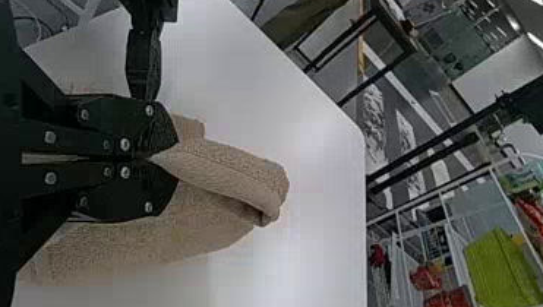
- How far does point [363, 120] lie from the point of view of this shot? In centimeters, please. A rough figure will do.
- About 341 centimeters.
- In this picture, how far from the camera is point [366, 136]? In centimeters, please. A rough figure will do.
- Its depth is about 323 centimeters.
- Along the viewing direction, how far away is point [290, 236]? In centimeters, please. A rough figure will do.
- It's 49 centimeters away.
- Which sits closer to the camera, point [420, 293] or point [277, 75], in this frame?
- Going with point [277, 75].
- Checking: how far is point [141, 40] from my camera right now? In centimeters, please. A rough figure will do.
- It's roughly 38 centimeters from the lens.
